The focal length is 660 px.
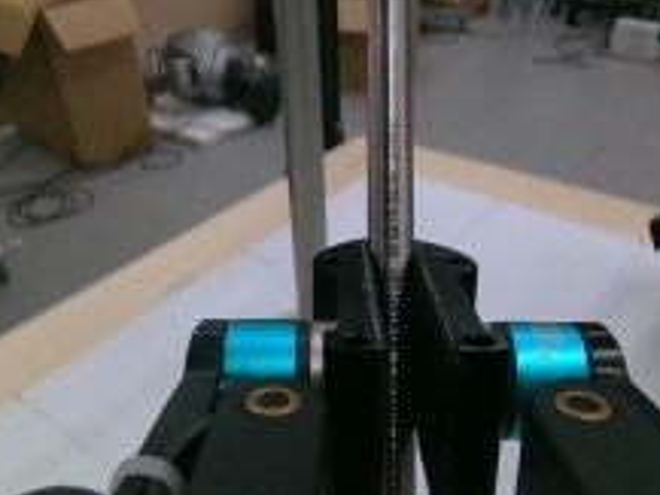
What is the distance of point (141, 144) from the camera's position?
2.314 meters

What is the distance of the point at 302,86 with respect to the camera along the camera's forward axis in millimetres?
293

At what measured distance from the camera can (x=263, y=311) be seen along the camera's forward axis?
465 millimetres

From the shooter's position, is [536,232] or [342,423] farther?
[536,232]

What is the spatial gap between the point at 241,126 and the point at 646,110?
158.2cm

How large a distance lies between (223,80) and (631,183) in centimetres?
146.9

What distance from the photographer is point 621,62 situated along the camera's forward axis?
10.332ft

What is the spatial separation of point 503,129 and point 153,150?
1.281 metres

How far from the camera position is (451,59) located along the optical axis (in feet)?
10.612

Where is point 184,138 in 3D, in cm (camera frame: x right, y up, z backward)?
(-51.8, 38.7, -235.1)

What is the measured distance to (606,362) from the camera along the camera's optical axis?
0.264 feet

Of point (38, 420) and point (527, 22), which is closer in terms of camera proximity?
point (38, 420)

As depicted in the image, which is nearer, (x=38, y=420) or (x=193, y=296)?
(x=38, y=420)

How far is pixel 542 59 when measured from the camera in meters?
3.206

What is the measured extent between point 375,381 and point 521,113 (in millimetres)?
2691

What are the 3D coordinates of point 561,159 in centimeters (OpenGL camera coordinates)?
(78.0, 29.7, -224.2)

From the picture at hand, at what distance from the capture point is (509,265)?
1.664ft

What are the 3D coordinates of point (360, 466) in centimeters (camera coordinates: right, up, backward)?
(0.4, -2.7, -7.9)

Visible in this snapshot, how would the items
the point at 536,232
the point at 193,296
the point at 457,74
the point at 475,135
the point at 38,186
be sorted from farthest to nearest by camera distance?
the point at 457,74
the point at 475,135
the point at 38,186
the point at 536,232
the point at 193,296

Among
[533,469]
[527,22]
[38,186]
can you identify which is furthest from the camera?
[527,22]

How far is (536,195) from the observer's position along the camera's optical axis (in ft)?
2.093

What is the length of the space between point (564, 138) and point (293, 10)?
2.320 meters

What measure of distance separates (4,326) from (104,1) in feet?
3.472
